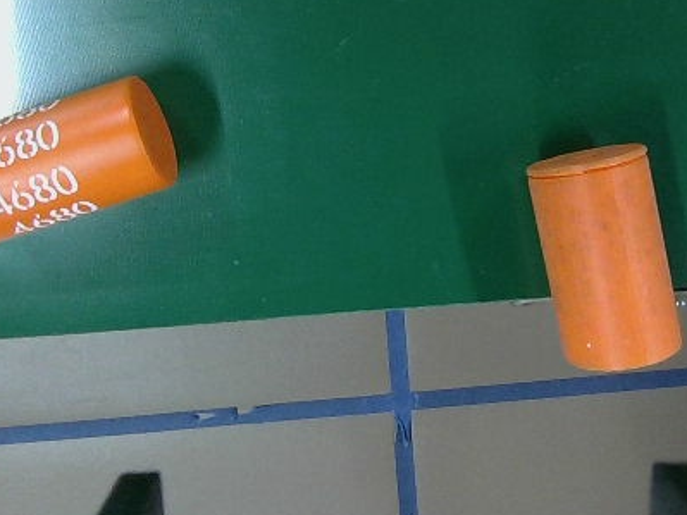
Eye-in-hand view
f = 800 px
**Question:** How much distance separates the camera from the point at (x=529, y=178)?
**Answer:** 32.0 cm

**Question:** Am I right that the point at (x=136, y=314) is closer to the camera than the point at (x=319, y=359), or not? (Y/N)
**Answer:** Y

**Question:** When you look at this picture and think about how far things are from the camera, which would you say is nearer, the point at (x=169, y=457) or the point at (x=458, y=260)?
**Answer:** The point at (x=458, y=260)

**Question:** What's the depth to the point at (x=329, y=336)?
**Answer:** 42.6 cm

